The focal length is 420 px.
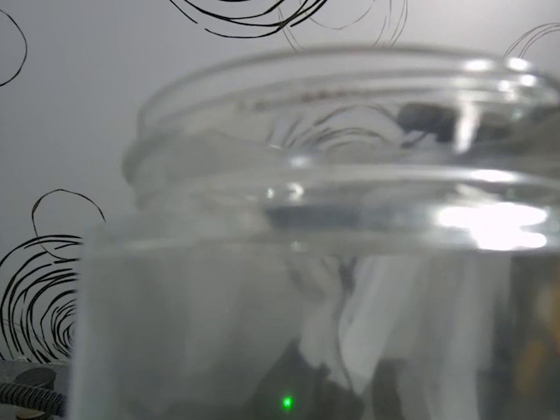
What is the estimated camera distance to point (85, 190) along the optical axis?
0.770 m

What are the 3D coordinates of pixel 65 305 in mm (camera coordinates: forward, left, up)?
(823, 361, -154)

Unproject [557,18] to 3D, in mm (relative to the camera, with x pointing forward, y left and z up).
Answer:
(593, -447, 290)

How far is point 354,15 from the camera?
0.642 metres

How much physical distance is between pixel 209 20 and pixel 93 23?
6.97 inches

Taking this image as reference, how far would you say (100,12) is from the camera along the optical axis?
2.294 ft

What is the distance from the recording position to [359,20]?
2.105ft

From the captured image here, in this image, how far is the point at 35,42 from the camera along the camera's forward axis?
72.5 cm

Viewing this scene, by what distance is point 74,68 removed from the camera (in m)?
0.725

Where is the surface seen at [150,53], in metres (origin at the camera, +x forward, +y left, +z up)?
(0.702, 0.194, 0.231)

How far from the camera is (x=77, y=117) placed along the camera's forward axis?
743 millimetres

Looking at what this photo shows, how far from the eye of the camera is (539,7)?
0.594 m

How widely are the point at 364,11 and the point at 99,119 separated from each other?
455 mm

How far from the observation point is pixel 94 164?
0.757m
